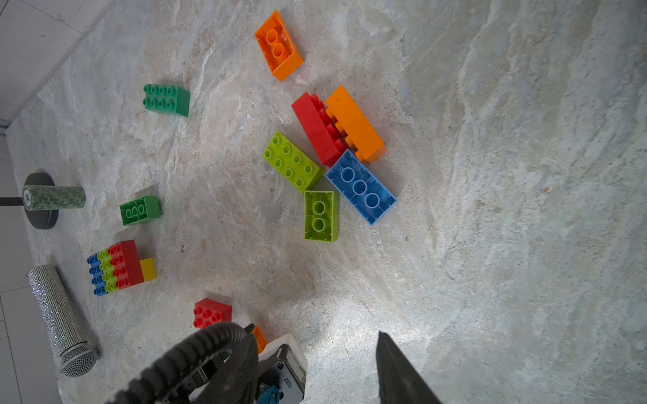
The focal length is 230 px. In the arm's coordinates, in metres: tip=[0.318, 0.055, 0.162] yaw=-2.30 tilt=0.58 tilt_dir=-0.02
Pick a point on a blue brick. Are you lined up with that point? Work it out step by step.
Blue brick: at (349, 175)
Spot straight below the gripper: (372, 262)
Offset right in the image ≈ -0.021 m
Offset up in the image ≈ 0.081 m
Image right, in the arm's axes = (cos(yaw), sin(yaw)) = (cos(-2.30), sin(-2.30)) = (-0.666, -0.746)
Image up, in the arm's axes = (-sin(yaw), cos(yaw)) = (0.746, -0.666)
Move = offset right · image right + offset up · image up = -0.021 · (-0.666, -0.746) + 0.081 · (0.746, -0.666) = (0.074, -0.038) m
Target = tip + move = (0.318, 0.055) + (0.074, -0.038) = (0.392, 0.017) m
Distance to move = √(0.074² + (-0.038)²) = 0.083 m
Lined up (within 0.02 m)? 0.083 ≥ 0.02, so no
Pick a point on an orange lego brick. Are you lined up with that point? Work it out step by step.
Orange lego brick: at (273, 35)
Spot straight below the gripper: (372, 262)
Offset right in the image ≈ -0.102 m
Offset up in the image ≈ 0.221 m
Image right, in the arm's axes = (cos(yaw), sin(yaw)) = (cos(-2.30), sin(-2.30)) = (-0.666, -0.746)
Image up, in the arm's axes = (-sin(yaw), cos(yaw)) = (0.746, -0.666)
Move = offset right · image right + offset up · image up = -0.102 · (-0.666, -0.746) + 0.221 · (0.746, -0.666) = (0.233, -0.071) m
Target = tip + move = (0.318, 0.055) + (0.233, -0.071) = (0.551, -0.016) m
Distance to move = √(0.233² + (-0.071)²) = 0.244 m
Lined up (within 0.02 m)? 0.244 ≥ 0.02, so no
